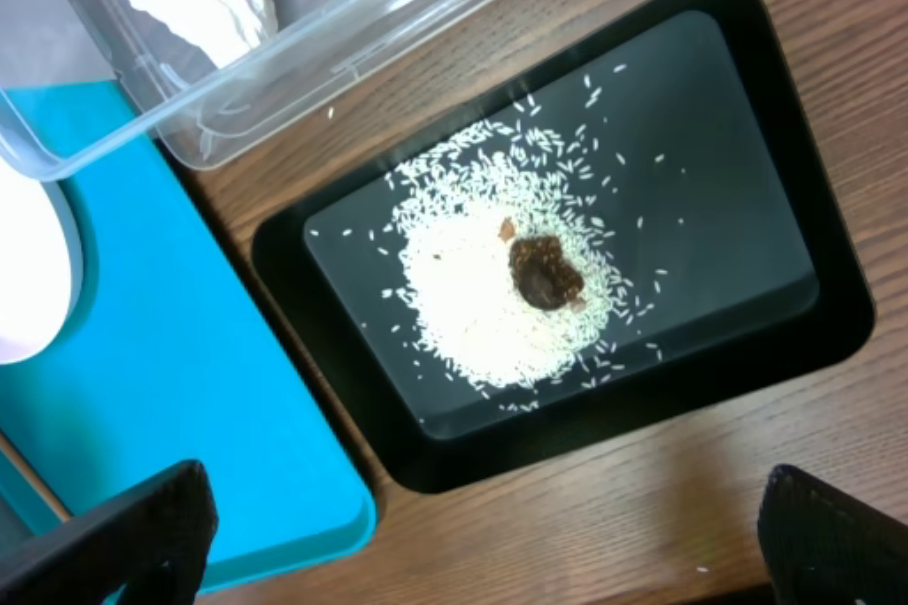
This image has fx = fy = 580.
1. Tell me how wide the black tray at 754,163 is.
20.0 centimetres
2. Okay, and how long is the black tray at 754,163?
I make the black tray at 754,163 about 28.5 centimetres.
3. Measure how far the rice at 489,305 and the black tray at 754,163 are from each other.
My estimate is 15.7 centimetres.
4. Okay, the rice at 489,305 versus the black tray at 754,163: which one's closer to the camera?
The black tray is in front.
